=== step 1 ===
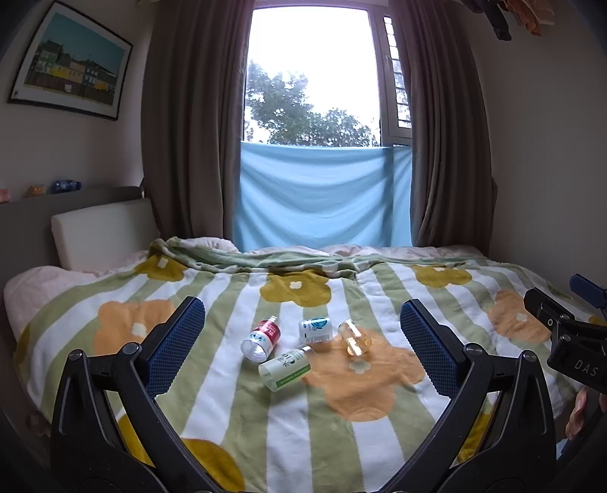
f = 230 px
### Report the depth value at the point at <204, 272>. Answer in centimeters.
87.3

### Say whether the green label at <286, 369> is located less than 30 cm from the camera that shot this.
No.

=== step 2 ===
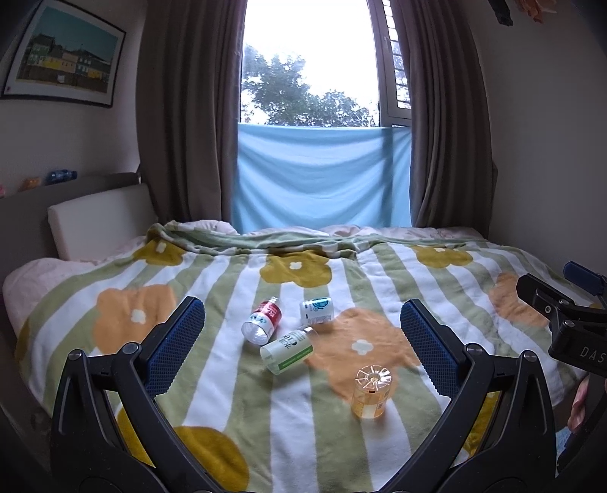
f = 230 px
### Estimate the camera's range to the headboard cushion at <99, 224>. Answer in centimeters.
72.0

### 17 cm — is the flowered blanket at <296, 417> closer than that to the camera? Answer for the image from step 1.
No.

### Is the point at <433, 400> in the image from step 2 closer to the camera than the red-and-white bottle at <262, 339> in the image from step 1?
Yes.

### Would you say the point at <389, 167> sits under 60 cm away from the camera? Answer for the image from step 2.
No.

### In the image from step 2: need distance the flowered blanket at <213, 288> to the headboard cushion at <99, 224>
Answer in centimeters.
61.8

